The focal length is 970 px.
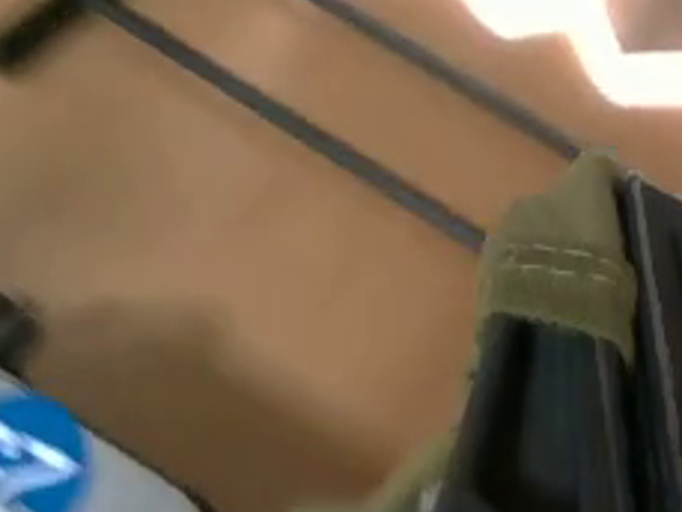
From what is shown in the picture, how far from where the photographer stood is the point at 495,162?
100.3 cm

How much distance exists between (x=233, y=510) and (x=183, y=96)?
423mm

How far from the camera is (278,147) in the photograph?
39.68 inches

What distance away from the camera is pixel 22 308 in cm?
91.7

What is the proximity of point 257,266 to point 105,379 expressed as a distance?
0.17 meters

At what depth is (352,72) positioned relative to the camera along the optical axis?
104.8 centimetres

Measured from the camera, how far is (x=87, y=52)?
1053 mm

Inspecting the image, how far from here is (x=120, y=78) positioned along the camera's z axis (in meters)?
1.04

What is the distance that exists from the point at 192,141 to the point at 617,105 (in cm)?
45.2

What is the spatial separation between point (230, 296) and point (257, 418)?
0.12m

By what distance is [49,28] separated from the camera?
1.06m

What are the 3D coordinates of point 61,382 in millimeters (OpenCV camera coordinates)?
(-237, 111, 907)

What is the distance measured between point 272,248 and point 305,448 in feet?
0.65

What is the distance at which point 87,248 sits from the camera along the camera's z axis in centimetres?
96.3

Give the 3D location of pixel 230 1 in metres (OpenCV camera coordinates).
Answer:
(-0.113, -0.275, 1.083)

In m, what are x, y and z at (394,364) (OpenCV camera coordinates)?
(0.053, 0.102, 0.912)

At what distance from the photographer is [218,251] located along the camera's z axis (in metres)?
0.96

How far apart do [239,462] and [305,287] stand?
0.17 metres
